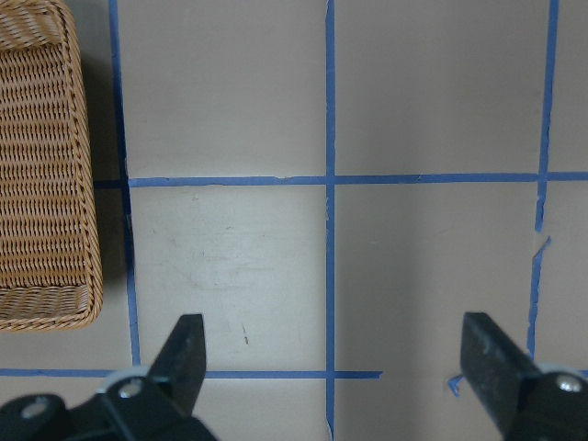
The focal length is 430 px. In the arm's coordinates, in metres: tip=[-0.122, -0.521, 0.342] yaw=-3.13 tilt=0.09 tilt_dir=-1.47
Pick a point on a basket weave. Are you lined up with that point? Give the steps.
Basket weave: pixel (50, 253)
Going straight down, the gripper lands at: (320, 219)
Error right in the image ≈ -0.308 m
Error up in the image ≈ -0.033 m
Image right, in the arm's axes = (cos(yaw), sin(yaw)) = (cos(-3.13), sin(-3.13)) = (-1.000, -0.012)
Image up, in the arm's axes = (-sin(yaw), cos(yaw)) = (0.012, -1.000)
Move = error right × image right + error up × image up = -0.308 × (-1.000, -0.012) + (-0.033) × (0.012, -1.000) = (0.308, 0.037) m
Goal = tip + move = (-0.122, -0.521) + (0.308, 0.037) = (0.186, -0.484) m
Length of the move = √(0.308² + 0.037²) = 0.310 m
Lined up (within 0.02 m)? 0.310 ≥ 0.02, so no
